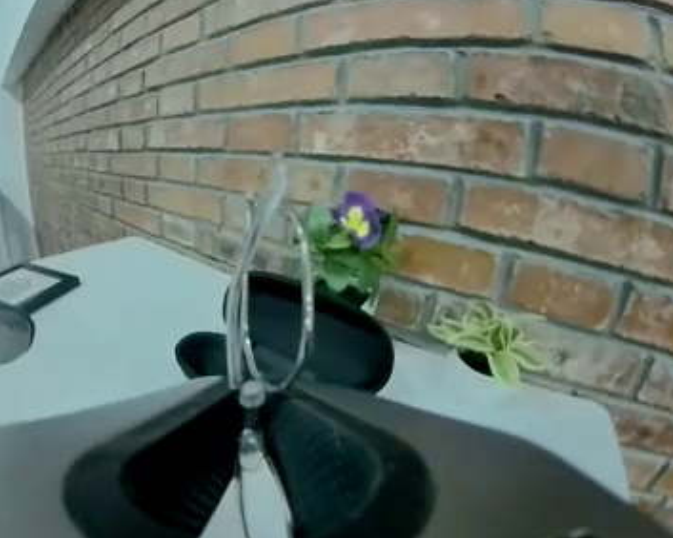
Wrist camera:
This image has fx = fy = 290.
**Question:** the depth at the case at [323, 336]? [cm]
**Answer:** 23.7

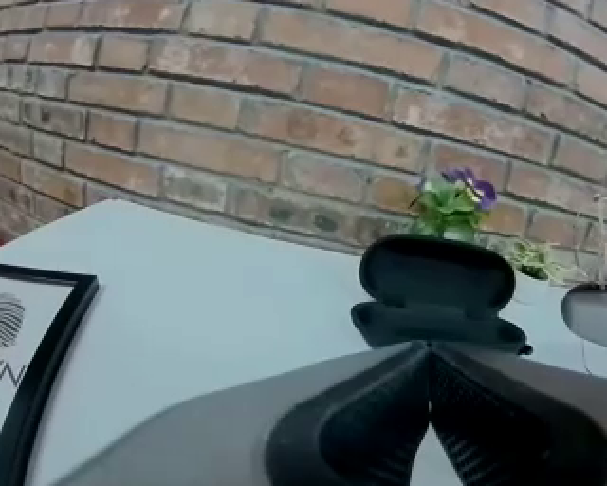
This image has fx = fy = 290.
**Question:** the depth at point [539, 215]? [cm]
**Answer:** 31.5

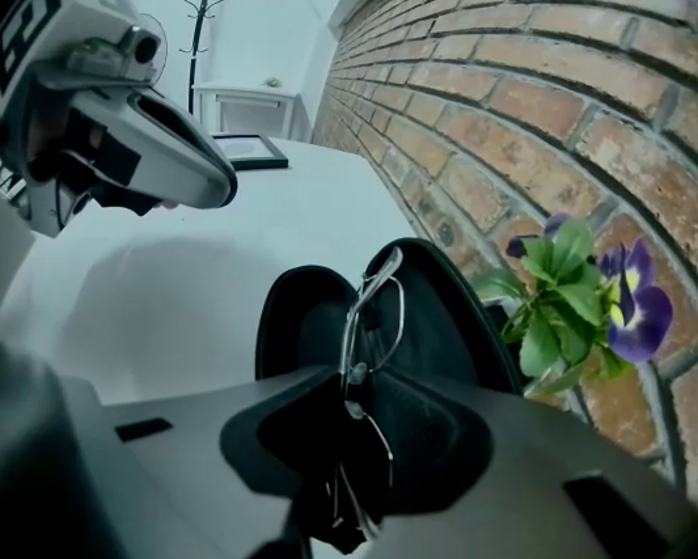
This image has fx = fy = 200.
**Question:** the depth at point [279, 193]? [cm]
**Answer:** 24.5

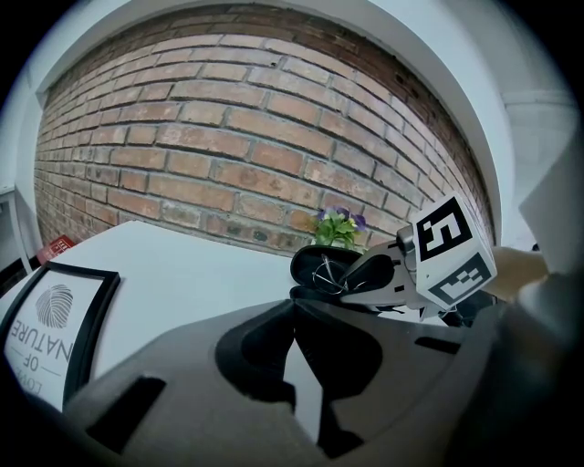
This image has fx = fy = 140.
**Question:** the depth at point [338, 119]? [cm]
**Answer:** 25.5

